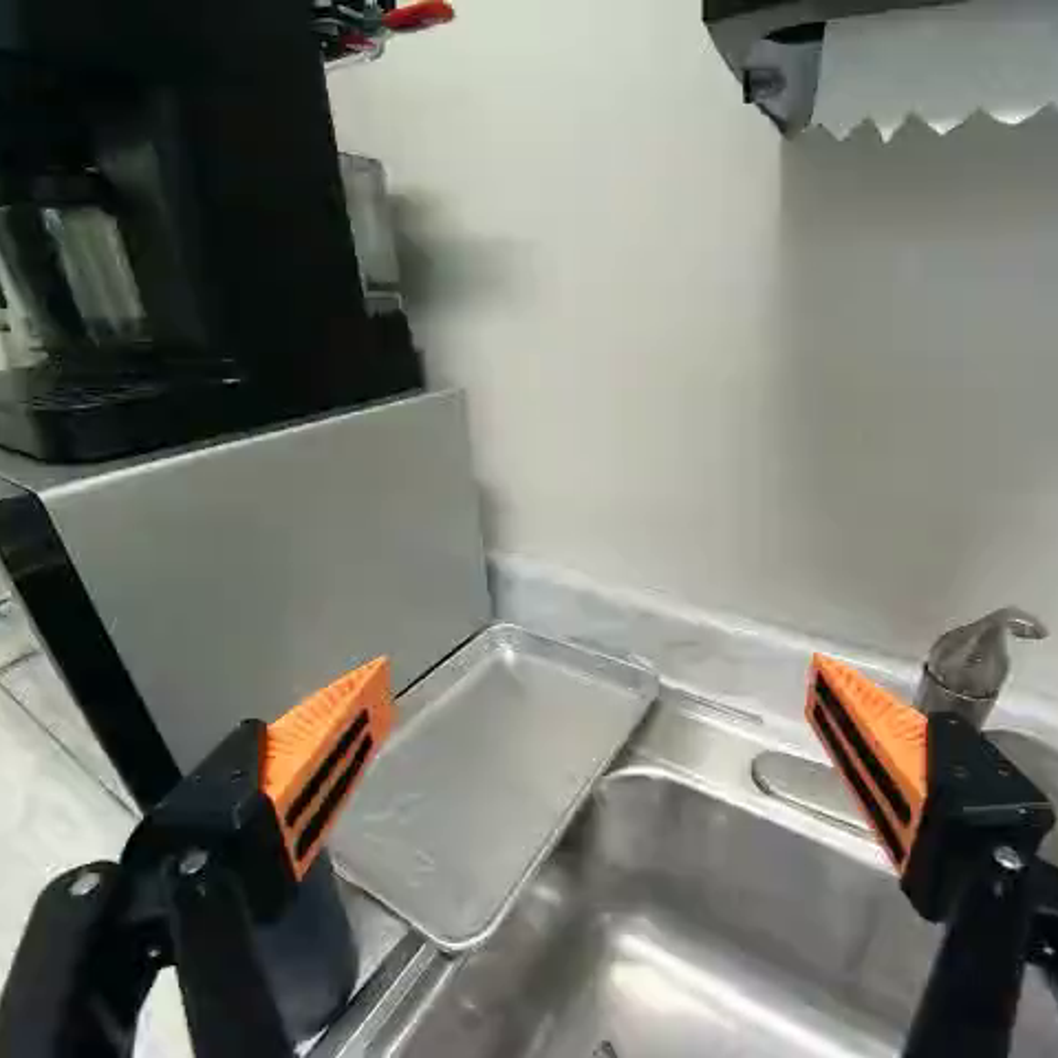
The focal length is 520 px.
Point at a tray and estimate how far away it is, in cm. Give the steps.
Position in the image: (510, 732)
Edge pixels: (387, 905), (564, 645)
Size in pixels = √((564 − 387)² + (905 − 645)²) = 315 px
Real size ≈ 31.3 cm
Distance = focal length × real size / size in pixels = 520 × 31.3 / 315 = 51.7 cm
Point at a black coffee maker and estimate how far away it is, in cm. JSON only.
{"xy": [142, 144], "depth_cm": 31.8}
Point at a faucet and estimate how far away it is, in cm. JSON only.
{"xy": [951, 671], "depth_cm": 36.8}
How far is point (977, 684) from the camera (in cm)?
35.8
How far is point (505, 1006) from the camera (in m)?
0.412
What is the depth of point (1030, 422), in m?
0.382
